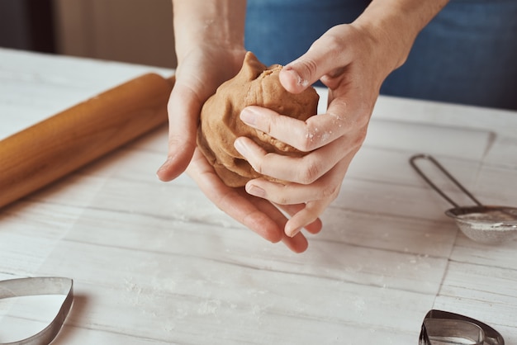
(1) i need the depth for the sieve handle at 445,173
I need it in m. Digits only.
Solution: 0.918
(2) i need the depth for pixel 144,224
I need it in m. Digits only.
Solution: 0.846
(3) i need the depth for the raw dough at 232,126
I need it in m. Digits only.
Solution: 0.756
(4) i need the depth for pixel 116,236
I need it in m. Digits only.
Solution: 0.830
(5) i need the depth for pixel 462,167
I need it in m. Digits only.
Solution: 0.931
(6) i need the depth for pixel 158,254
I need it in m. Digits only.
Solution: 0.809
